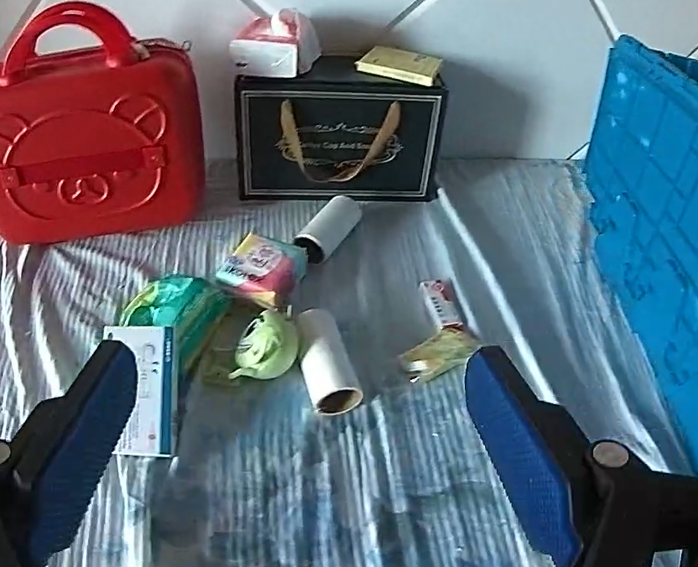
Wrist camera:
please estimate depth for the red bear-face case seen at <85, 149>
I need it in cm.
52.1
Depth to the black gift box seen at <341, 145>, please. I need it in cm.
67.0
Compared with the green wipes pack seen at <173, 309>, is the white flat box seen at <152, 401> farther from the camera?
No
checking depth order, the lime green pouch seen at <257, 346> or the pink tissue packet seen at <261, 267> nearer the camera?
lime green pouch
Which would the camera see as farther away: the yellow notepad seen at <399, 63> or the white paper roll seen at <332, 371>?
yellow notepad
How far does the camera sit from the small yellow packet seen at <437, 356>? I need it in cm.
50.4
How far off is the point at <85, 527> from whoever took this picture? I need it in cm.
36.1
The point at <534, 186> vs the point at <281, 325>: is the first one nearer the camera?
No
